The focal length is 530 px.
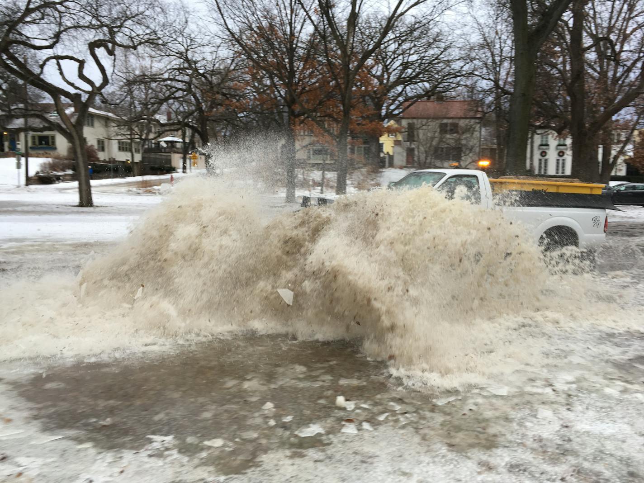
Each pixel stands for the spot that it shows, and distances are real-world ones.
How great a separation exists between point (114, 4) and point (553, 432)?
64.8ft

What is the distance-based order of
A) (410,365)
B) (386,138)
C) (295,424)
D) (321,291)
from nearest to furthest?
(295,424) < (410,365) < (321,291) < (386,138)

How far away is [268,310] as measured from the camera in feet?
19.2

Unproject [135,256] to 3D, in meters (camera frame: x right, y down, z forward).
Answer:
(-2.15, 0.17, 6.18)

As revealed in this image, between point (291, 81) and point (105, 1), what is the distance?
7215mm

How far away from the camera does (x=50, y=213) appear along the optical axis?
18078 mm

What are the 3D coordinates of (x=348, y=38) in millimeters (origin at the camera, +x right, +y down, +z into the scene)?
(888, -6943, 18250)

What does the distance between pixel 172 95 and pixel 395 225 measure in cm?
2575

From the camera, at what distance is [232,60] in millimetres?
24953

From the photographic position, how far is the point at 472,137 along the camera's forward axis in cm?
4616

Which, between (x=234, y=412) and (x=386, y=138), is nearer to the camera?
(x=234, y=412)

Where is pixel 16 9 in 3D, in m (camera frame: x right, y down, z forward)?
(-10.21, -7.75, 17.83)

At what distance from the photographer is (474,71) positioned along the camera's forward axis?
2838 centimetres

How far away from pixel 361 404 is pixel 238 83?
24.3 m

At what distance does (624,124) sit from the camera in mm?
35781

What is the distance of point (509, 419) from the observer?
11.9 ft

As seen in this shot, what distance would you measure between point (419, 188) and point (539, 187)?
4.47 meters

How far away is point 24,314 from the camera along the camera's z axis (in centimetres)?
546

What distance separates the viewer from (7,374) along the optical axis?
4340 mm

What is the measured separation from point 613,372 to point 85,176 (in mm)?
20191

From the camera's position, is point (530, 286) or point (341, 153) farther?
point (341, 153)

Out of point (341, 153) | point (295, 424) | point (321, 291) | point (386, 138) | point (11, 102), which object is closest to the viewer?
point (295, 424)

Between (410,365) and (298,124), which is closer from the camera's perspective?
(410,365)
